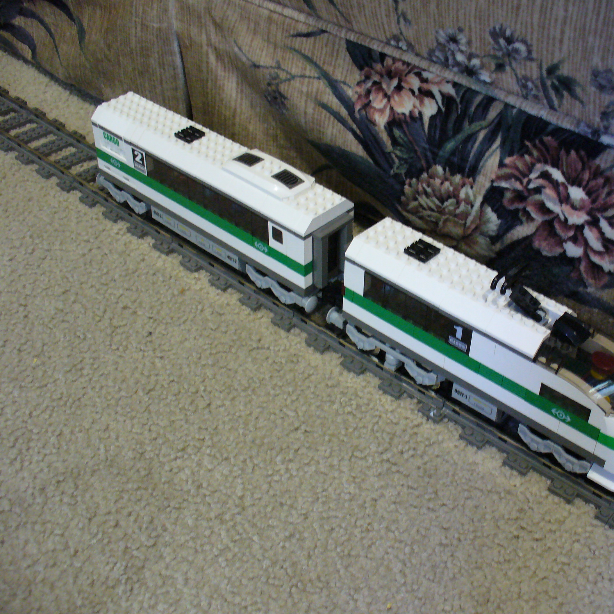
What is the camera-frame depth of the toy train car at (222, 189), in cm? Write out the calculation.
Opposite edges: (93, 115), (343, 267)
Physical size across the view ≈ 21.4 cm
Size in pixels = sqrt((343 - 93)^2 + (267 - 115)^2) = 293 px
Focal length ≈ 880 px
Distance = focal length * physical size / size in pixels = 880 * 21.4 / 293 = 64.3 cm
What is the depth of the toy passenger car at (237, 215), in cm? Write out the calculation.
Opposite edges: (92, 114), (344, 268)
Physical size across the view ≈ 21.5 cm
Size in pixels = sqrt((344 - 92)^2 + (268 - 114)^2) = 295 px
Distance = focal length * physical size / size in pixels = 880 * 21.5 / 295 = 64.1 cm
